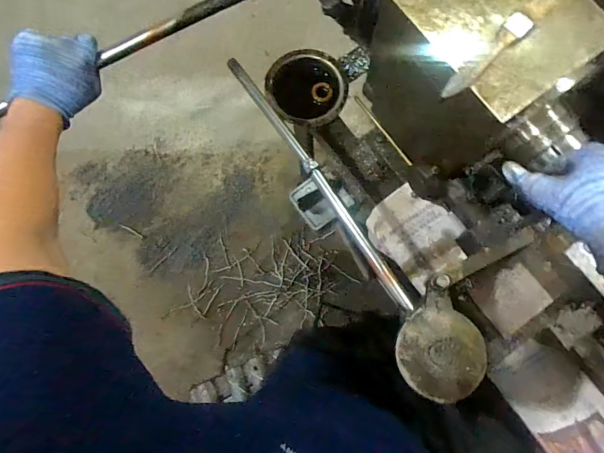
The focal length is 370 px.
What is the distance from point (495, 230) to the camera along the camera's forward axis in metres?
0.457

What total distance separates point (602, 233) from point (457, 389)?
0.707ft

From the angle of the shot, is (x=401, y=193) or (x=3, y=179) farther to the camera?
(x=401, y=193)

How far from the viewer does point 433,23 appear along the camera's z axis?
0.343 metres

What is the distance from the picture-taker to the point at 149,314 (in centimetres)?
130.5

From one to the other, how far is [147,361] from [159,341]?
0.227 ft

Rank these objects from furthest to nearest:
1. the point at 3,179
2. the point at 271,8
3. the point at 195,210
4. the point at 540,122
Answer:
the point at 271,8, the point at 195,210, the point at 3,179, the point at 540,122

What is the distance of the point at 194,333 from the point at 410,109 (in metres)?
1.060

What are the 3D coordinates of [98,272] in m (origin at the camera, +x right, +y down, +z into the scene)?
(-0.708, 0.161, 1.323)

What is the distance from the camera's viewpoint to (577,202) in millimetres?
310

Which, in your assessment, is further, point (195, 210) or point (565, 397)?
point (195, 210)

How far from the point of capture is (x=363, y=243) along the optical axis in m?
0.456

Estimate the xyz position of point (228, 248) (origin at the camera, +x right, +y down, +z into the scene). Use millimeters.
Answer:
(-268, 81, 1371)

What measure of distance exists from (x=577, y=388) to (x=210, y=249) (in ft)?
3.723

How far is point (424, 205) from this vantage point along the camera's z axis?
58.7 cm

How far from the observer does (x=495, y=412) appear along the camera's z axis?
544 millimetres

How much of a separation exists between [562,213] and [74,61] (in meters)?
0.553

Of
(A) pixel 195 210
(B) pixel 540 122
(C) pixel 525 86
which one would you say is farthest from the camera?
(A) pixel 195 210

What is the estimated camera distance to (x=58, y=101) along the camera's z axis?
1.456ft

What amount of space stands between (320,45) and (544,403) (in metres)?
1.853

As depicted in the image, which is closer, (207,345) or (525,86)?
(525,86)

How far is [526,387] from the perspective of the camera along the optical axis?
0.539 metres

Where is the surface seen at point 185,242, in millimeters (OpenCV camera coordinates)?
(-437, 61, 1406)
